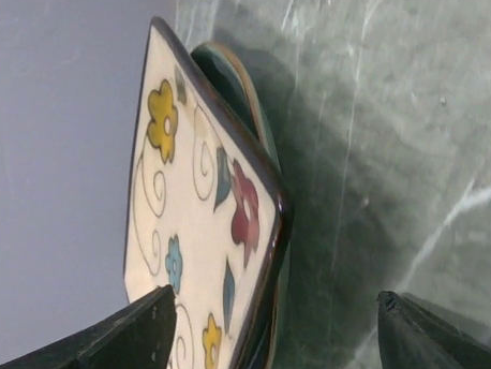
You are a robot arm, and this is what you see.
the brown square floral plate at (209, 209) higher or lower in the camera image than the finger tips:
Higher
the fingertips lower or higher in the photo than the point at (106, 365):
Higher
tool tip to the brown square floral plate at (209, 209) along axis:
7.1cm
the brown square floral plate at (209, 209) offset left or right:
Left 3.4cm
